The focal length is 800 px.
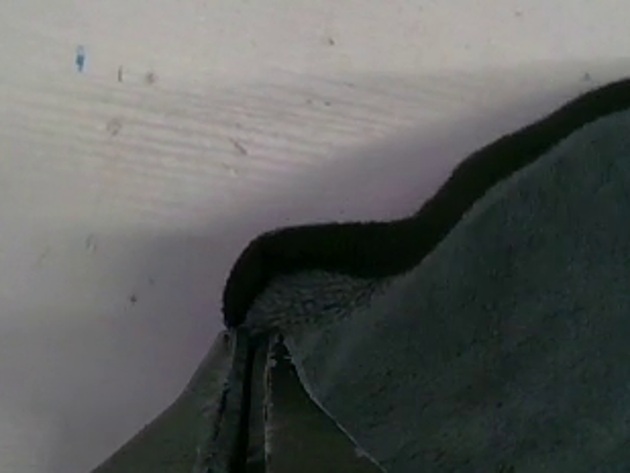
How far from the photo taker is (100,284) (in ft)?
0.677

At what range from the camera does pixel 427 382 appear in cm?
24.4

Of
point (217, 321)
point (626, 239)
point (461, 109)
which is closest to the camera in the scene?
point (217, 321)

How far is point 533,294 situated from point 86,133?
146 mm

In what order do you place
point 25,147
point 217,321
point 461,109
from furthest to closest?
point 461,109 → point 217,321 → point 25,147

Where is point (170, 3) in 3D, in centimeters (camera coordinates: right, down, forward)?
(-3.8, -6.2, 20.8)

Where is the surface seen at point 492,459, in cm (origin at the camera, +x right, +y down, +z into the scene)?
(5.6, 7.1, 25.5)

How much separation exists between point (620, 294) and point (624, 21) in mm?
91

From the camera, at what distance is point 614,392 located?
0.271 metres

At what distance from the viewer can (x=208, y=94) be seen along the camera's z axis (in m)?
0.213

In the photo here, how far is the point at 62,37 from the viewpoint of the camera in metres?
0.199

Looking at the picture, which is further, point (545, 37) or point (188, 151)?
point (545, 37)

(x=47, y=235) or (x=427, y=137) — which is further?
(x=427, y=137)

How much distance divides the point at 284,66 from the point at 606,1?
0.114 meters

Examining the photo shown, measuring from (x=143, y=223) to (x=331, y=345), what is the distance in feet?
0.216

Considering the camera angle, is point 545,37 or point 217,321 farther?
point 545,37

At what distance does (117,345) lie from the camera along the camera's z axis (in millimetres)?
209

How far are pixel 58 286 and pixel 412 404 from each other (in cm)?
11.0

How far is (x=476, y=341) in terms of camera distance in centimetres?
25.0

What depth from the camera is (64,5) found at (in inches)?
7.81

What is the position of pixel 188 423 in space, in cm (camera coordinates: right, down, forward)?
(-1.6, 2.3, 9.9)

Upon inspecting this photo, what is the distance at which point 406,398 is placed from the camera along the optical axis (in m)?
0.242
